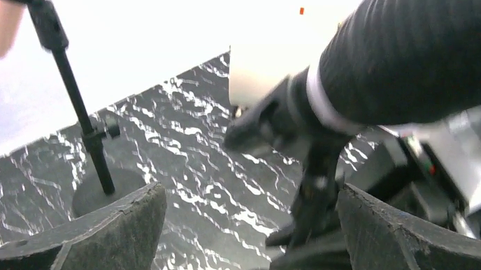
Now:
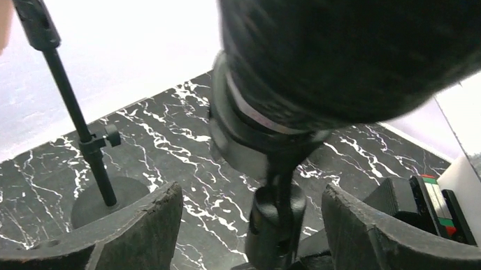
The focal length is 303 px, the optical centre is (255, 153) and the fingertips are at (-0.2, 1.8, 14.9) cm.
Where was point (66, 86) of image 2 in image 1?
[72, 83]
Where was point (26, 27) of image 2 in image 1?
[39, 31]
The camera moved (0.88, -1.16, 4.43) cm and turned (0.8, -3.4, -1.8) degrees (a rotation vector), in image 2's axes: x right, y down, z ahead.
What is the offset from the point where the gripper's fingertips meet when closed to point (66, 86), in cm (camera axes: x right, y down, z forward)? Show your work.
In image 1: (72, 83)
Lens distortion: small
With the camera's turn undone = (72, 83) rotated by (-0.8, 3.4, 1.8) degrees = (98, 84)
Shift in x = 98 - 66 = 32 px
Pixels from centre = 98 - 255 = -157 px
Depth = (focal length * move right - pixels from centre * move ahead) / shift = (303 * 0.88 - (-157) * 4.43) / 32 = (266.64 - (-695.51)) / 32 = 962.15 / 32 = 30.1 cm
Right of the camera: about -19.1 cm
Down from the camera: about -6.7 cm
Offset = (right, down, depth) - fingertips = (-19.1, -6.7, 30.1) - (-0.2, 1.8, 14.9) = (-18.9, -8.5, 15.2) cm
Between the fingers? no
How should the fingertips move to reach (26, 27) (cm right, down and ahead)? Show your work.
In image 1: (39, 31)
Lens distortion: small
With the camera's turn undone = (39, 31) rotated by (-0.8, 3.4, 1.8) degrees = (70, 34)
Shift in x = 70 - 26 = 44 px
Pixels from centre = 70 - 255 = -185 px
Depth = (focal length * move right - pixels from centre * move ahead) / shift = (303 * 0.88 - (-185) * 4.43) / 44 = (266.64 - (-819.55)) / 44 = 1086.19 / 44 = 24.7 cm
Right of the camera: about -19.0 cm
Down from the camera: about -10.5 cm
Offset = (right, down, depth) - fingertips = (-19.0, -10.5, 24.7) - (-0.2, 1.8, 14.9) = (-18.8, -12.3, 9.8) cm
Between the fingers? no
